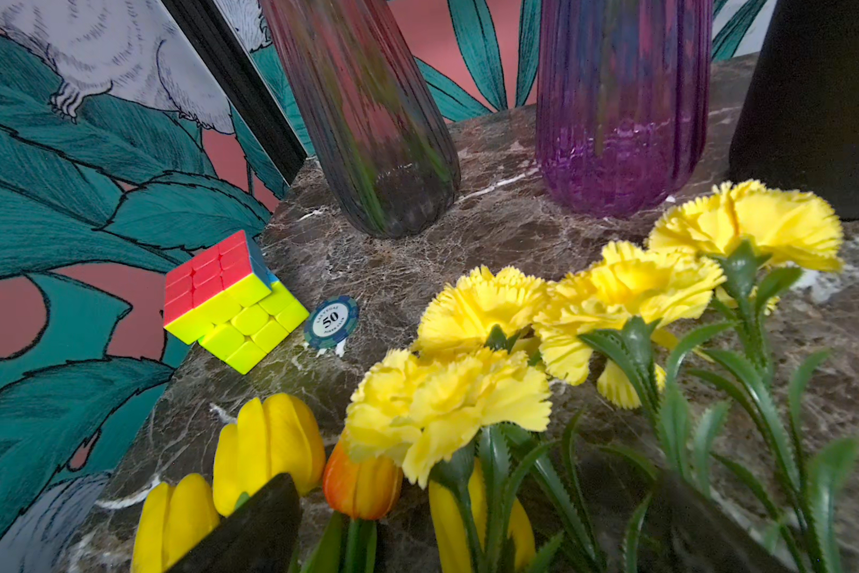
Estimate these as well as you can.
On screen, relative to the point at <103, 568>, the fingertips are higher.
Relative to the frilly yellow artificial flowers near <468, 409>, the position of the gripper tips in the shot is lower.
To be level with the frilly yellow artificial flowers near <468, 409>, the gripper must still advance 0.019 meters.
